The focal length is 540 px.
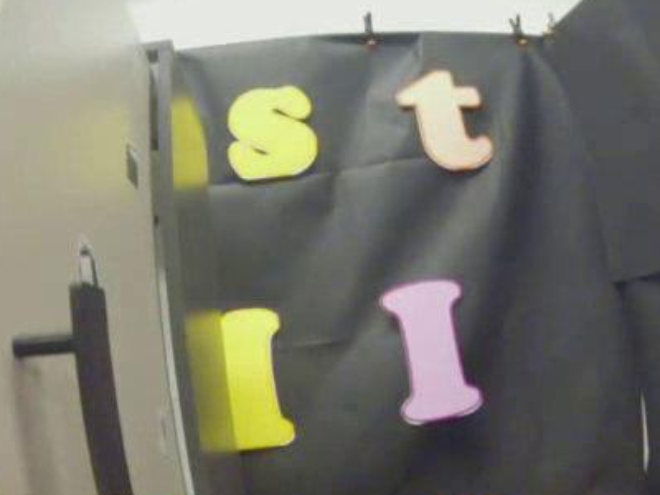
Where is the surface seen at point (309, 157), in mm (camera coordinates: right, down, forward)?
(-35, -180, 924)

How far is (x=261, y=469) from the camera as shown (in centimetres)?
77.1

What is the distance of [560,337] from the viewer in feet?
2.748

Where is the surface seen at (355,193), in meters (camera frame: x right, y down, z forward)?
(0.044, -0.105, 0.909)

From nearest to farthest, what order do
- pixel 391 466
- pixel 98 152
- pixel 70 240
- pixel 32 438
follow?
pixel 32 438, pixel 70 240, pixel 98 152, pixel 391 466

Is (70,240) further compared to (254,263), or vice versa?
(254,263)

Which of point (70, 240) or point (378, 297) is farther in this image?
point (378, 297)

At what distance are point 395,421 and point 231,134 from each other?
627 mm

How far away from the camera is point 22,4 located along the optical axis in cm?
17.6

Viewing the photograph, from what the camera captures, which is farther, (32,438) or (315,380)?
(315,380)

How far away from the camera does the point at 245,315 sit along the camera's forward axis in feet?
2.749

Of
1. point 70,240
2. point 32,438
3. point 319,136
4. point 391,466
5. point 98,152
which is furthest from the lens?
point 319,136

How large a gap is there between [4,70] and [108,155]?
0.162 m

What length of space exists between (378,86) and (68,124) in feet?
2.688

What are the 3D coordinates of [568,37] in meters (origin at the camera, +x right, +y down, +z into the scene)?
(0.482, -0.498, 0.932)

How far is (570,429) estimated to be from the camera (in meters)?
0.790

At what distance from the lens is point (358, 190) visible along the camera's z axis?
91.0cm

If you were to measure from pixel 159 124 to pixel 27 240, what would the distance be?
0.329 meters

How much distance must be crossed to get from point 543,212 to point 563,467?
1.676 feet

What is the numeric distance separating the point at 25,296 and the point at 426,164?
0.819m

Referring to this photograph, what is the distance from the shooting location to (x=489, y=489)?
30.26 inches

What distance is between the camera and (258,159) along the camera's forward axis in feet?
3.014

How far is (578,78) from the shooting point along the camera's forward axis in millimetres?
922
